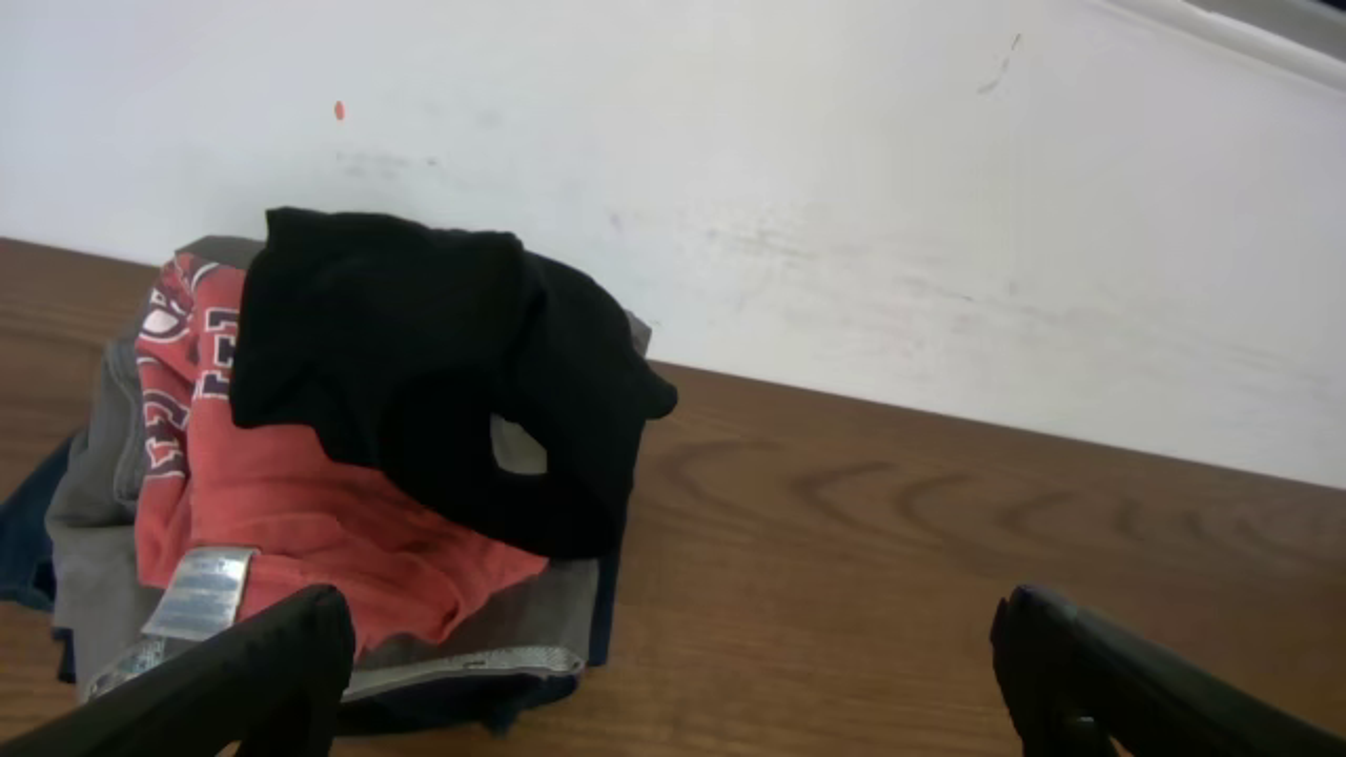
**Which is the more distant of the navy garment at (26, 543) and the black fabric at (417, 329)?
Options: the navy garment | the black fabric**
the navy garment

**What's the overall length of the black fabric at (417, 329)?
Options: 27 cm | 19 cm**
19 cm

